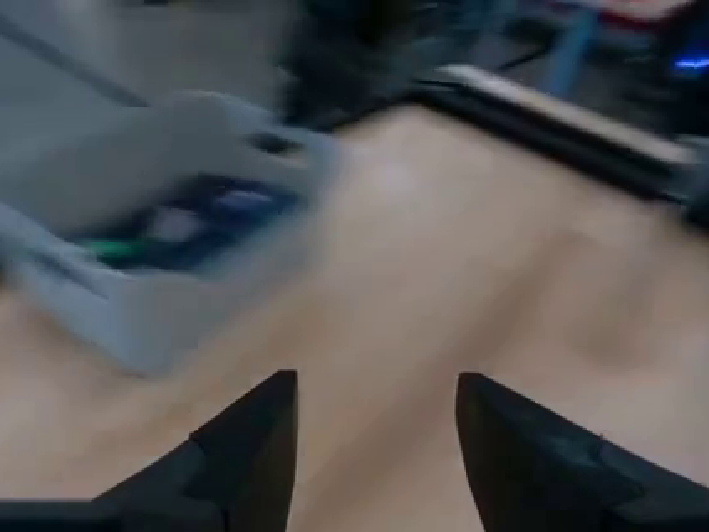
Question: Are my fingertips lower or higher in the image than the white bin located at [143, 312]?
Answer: Lower

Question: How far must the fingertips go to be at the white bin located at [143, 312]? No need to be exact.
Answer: Approx. 0.22 m

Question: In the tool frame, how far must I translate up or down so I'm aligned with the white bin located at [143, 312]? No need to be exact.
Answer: Down: 0.05 m

